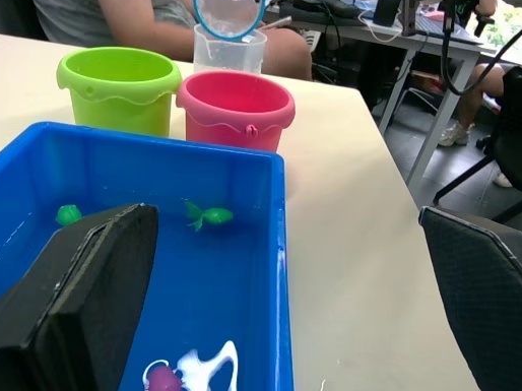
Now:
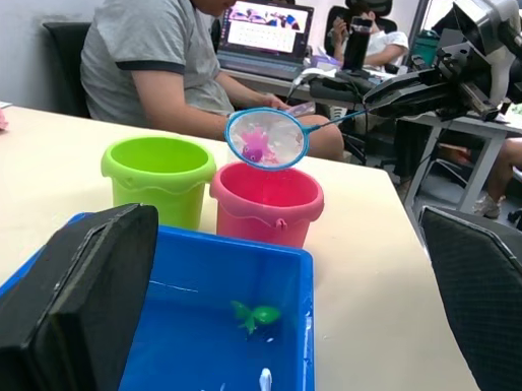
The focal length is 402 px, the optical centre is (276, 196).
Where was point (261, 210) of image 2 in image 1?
[230, 117]
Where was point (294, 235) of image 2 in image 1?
[265, 140]
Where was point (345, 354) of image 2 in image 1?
[318, 252]
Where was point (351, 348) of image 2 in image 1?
[323, 247]
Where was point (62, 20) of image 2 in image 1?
out of view
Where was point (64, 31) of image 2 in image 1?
out of view
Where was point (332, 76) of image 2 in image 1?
out of view
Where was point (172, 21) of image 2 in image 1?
out of view
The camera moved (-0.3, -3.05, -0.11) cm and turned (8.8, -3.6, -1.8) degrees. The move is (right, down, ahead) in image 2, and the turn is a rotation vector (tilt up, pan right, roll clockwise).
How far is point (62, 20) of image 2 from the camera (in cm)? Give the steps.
Same point in image 1: out of view, so can't triangulate
Depth ≈ 92.4 cm
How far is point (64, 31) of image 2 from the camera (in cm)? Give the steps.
Same point in image 1: out of view, so can't triangulate
Depth ≈ 91.0 cm
